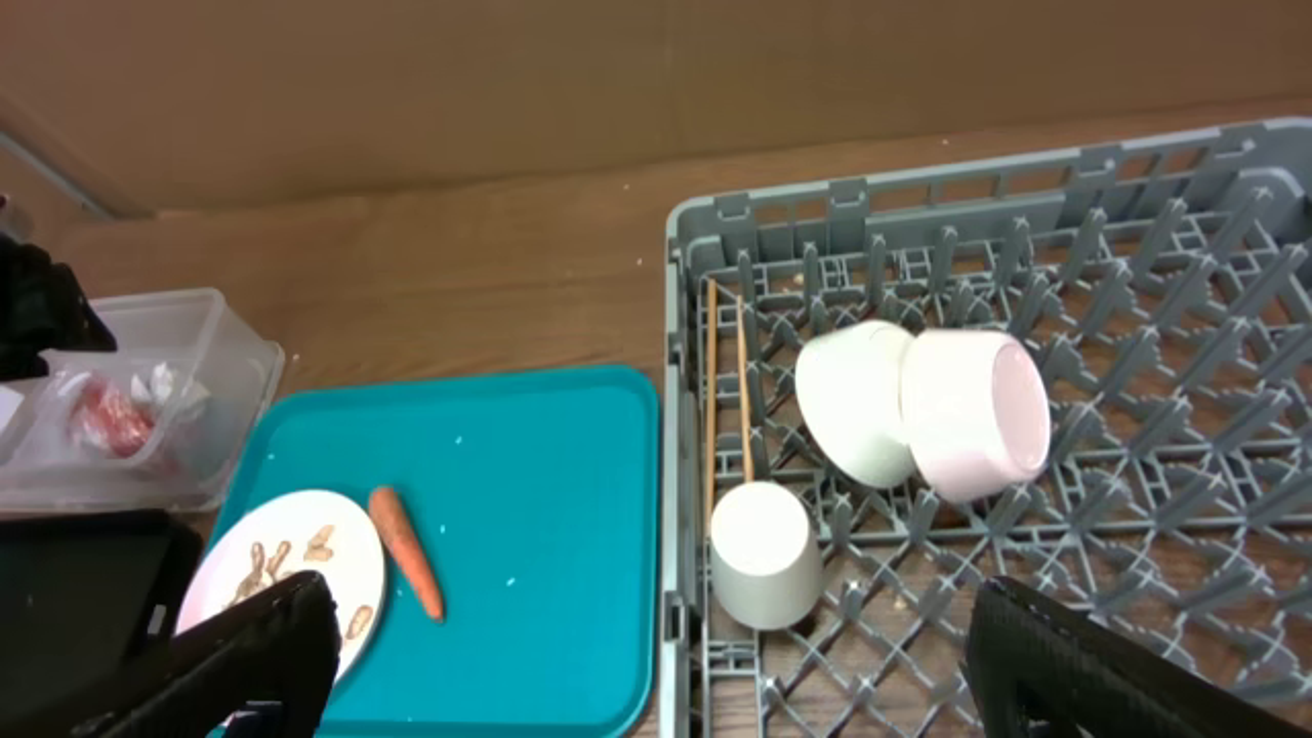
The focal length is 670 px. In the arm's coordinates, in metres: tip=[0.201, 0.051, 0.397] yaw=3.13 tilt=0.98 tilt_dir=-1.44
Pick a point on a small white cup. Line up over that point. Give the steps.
Small white cup: at (767, 577)
Going straight down, the gripper lands at: (772, 726)
Offset right in the picture: about 0.007 m
Offset up in the picture: about 0.071 m
Picture right, in the arm's axes = (cos(yaw), sin(yaw)) = (cos(3.13), sin(3.13)) = (-1.000, 0.012)
Picture up, in the arm's axes = (-sin(yaw), cos(yaw)) = (-0.012, -1.000)
Move = offset right * picture right + offset up * picture up = 0.007 * (-1.000, 0.012) + 0.071 * (-0.012, -1.000) = (-0.008, -0.071) m
Target = tip + move = (0.201, 0.051) + (-0.008, -0.071) = (0.193, -0.020) m
Length of the move = sqrt((-0.008)^2 + (-0.071)^2) = 0.071 m
Lined up before moving (within 0.02 m)? 0.071 >= 0.02, so no
